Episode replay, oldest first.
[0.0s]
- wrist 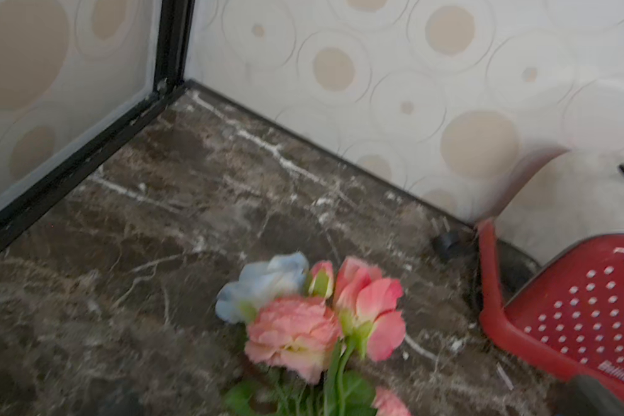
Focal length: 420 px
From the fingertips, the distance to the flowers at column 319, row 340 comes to 239 millimeters.
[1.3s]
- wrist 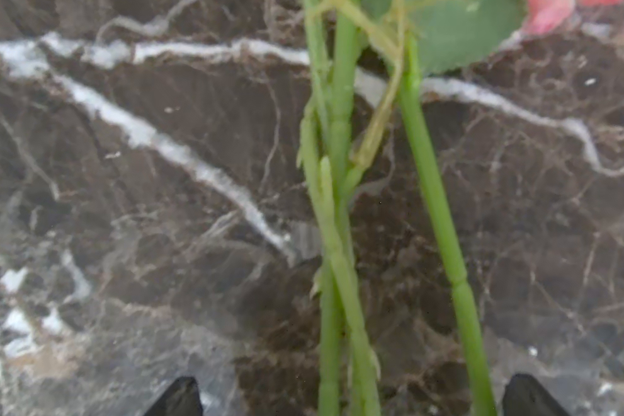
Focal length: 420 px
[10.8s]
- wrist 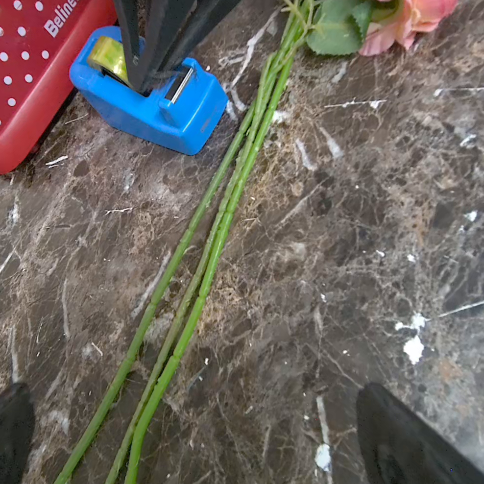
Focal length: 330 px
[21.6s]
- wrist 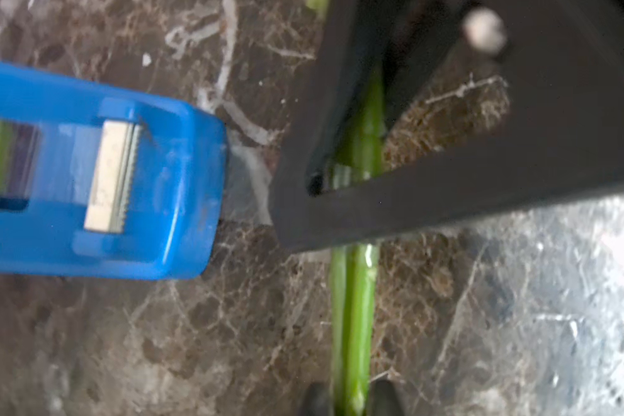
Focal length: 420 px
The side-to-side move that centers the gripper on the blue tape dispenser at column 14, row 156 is 90 millimeters left.
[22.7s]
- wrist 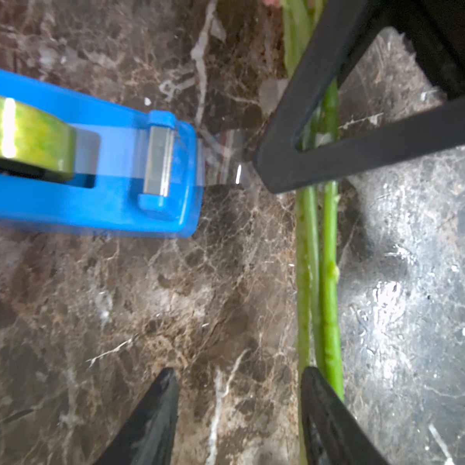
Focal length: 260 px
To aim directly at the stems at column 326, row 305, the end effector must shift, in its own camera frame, up.
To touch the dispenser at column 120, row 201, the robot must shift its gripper 51 millimeters left, 49 millimeters up and 42 millimeters forward.
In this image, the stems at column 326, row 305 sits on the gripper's right.
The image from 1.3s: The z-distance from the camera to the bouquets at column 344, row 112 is 104 millimeters.
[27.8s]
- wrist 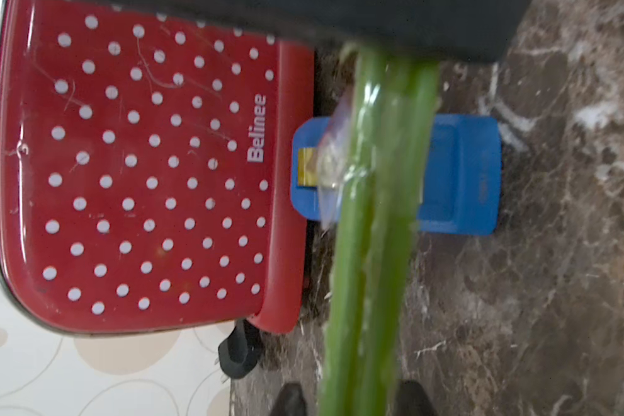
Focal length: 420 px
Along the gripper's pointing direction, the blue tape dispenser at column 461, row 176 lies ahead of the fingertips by 95 millimeters.
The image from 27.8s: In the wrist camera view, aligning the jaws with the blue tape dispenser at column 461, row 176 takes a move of 47 millimeters right and 2 millimeters up.
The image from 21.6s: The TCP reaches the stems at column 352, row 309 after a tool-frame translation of 0 millimeters right, 22 millimeters up and 3 millimeters forward.
